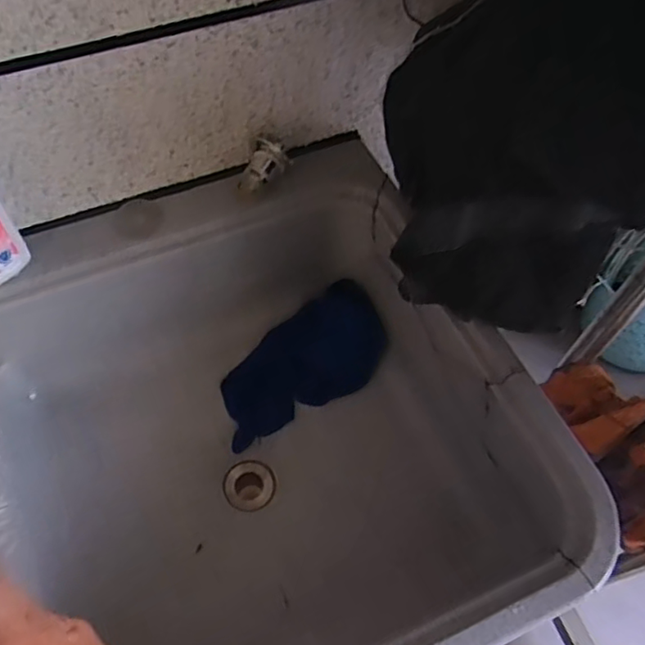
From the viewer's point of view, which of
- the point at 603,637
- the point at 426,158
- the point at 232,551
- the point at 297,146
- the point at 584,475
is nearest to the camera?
the point at 426,158

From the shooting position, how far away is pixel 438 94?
0.507 meters

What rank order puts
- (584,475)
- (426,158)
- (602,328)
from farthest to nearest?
(602,328), (584,475), (426,158)

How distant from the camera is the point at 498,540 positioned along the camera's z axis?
0.641 m

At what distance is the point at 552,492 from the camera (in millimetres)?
577

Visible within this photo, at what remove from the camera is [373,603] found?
0.651 meters

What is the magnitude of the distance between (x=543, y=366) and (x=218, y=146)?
606 mm

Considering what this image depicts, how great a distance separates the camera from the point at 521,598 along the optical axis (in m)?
0.494

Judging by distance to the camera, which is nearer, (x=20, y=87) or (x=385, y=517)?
(x=20, y=87)

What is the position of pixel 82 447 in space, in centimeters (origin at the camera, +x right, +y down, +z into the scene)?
(-28.9, 15.1, 70.5)

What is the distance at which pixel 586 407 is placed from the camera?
94.1 cm

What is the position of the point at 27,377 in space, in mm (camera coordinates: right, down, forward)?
(-357, 67, 709)

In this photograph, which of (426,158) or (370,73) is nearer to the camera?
(426,158)

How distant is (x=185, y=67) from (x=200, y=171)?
0.449ft

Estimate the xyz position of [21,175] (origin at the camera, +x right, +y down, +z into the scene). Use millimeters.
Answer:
(-311, -151, 612)

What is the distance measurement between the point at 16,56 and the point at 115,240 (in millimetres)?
211

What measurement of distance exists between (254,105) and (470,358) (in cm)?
36.7

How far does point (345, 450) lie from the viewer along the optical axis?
76.4 cm

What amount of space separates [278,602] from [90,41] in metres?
0.596

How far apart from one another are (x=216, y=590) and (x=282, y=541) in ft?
0.304

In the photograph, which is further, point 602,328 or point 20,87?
point 602,328

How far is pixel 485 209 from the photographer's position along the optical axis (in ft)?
1.684

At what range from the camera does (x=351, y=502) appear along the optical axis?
72.8 centimetres
